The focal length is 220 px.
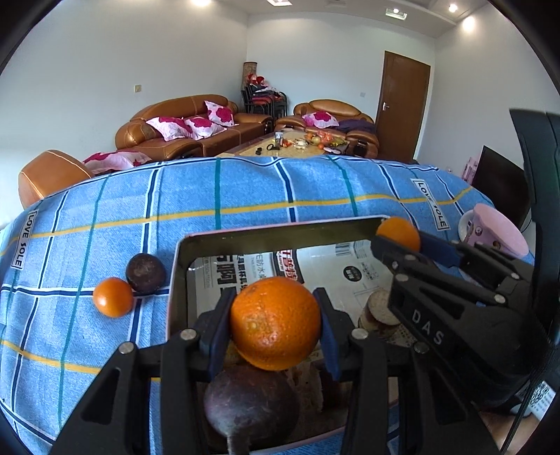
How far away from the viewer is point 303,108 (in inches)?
121.90

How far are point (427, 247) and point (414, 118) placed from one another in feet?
13.88

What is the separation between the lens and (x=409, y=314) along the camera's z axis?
0.07 meters

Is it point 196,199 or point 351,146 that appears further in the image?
point 351,146

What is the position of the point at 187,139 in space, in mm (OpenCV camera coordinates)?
(-805, -937, 1730)

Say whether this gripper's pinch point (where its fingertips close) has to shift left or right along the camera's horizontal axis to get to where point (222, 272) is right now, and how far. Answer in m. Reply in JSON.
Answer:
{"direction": "left", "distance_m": 0.044}

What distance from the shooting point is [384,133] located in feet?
10.52

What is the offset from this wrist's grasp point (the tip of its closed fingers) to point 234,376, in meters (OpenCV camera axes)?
(-0.018, 0.028, -0.047)

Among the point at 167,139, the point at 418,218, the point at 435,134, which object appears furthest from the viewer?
the point at 435,134

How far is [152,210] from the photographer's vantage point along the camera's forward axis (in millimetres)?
203

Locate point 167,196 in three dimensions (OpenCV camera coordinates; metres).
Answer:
(-0.117, -0.048, 0.212)

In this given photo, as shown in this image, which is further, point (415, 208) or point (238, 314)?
point (415, 208)

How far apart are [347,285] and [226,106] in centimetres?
346.9

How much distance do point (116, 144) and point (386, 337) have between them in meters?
2.60

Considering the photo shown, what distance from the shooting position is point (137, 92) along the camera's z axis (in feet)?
5.36

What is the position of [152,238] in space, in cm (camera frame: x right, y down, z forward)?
(-12.3, -0.1, 19.2)

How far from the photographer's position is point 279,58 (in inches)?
116.63

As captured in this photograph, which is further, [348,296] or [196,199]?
[196,199]

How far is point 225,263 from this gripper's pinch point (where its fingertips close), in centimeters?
6.9

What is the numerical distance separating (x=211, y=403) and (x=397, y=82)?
14.316 ft

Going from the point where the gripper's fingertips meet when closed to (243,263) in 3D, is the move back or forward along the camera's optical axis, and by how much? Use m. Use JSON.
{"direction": "forward", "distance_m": 0.056}

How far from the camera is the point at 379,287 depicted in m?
0.18

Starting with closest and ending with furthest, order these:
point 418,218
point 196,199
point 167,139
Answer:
point 196,199 → point 418,218 → point 167,139

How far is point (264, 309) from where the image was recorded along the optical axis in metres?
0.09

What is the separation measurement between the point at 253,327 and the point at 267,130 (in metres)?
3.34

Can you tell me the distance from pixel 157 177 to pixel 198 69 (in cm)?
333.3

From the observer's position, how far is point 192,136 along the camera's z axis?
6.206 feet
